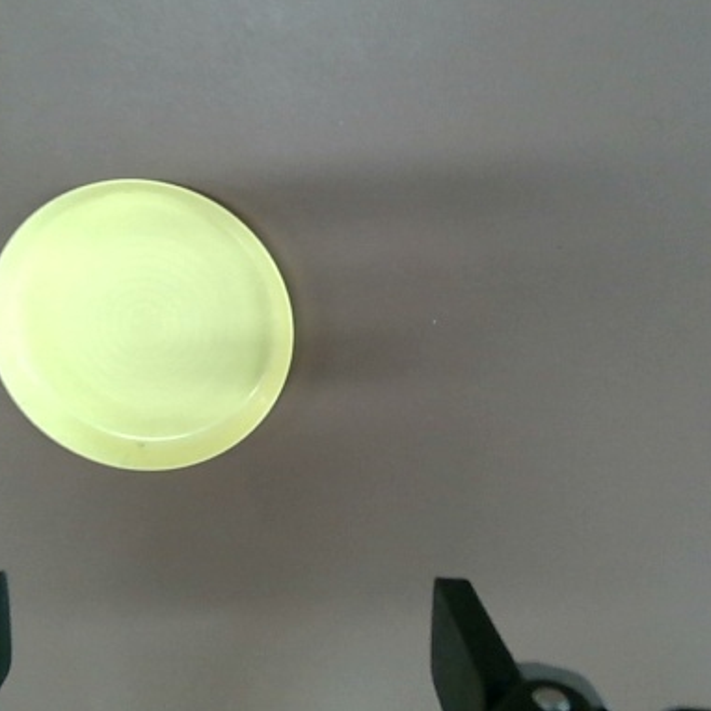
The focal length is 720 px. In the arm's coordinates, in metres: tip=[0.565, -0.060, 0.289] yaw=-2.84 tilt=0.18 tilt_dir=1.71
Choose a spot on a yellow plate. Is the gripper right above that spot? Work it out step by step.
Yellow plate: pixel (140, 322)
Going straight down, the gripper lands at: (265, 290)
Offset right in the picture ≈ -0.080 m
Offset up in the picture ≈ -0.022 m
Picture right, in the arm's axes = (cos(yaw), sin(yaw)) = (cos(-2.84), sin(-2.84)) = (-0.955, -0.297)
Picture up, in the arm's axes = (-sin(yaw), cos(yaw)) = (0.297, -0.955)
Move = offset right · picture right + offset up · picture up = -0.080 · (-0.955, -0.297) + (-0.022) · (0.297, -0.955) = (0.070, 0.045) m
Goal = tip + move = (0.565, -0.060) + (0.070, 0.045) = (0.635, -0.015) m
Distance to move = √(0.070² + 0.045²) = 0.083 m
Lined up (within 0.02 m)? 0.083 ≥ 0.02, so no
